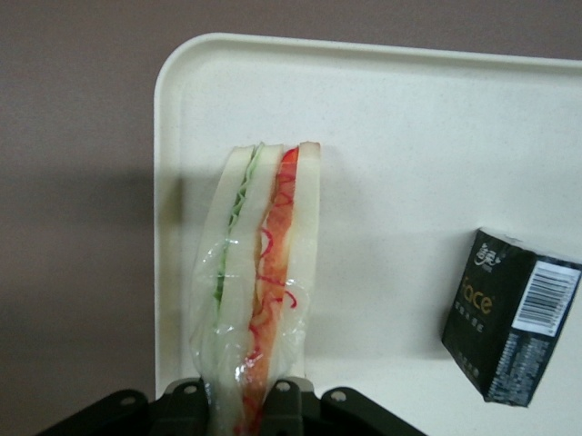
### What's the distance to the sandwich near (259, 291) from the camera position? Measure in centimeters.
12.6 cm

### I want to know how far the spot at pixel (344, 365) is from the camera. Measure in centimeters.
21.9 cm

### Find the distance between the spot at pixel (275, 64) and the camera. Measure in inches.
7.4 in

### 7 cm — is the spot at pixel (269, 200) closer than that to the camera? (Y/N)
N

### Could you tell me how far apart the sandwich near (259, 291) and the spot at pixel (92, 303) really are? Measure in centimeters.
14.6 cm

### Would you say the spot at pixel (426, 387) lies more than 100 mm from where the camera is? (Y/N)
Y

